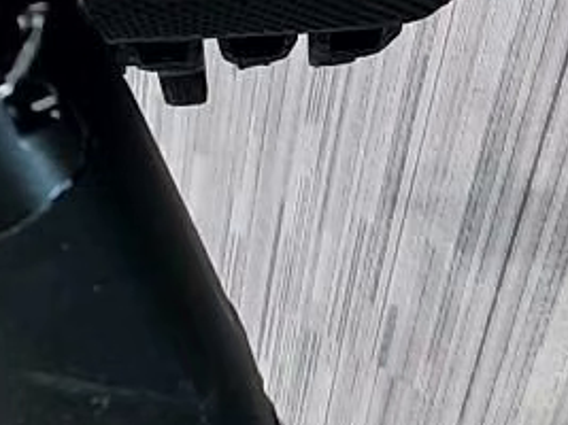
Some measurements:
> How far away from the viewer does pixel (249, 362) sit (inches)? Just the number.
3.5
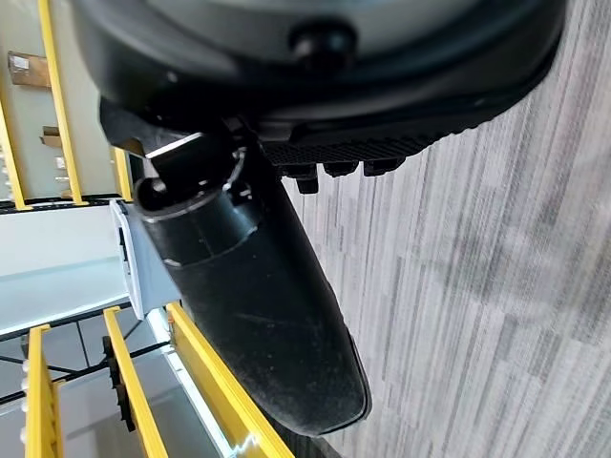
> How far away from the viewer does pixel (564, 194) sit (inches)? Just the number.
18.4
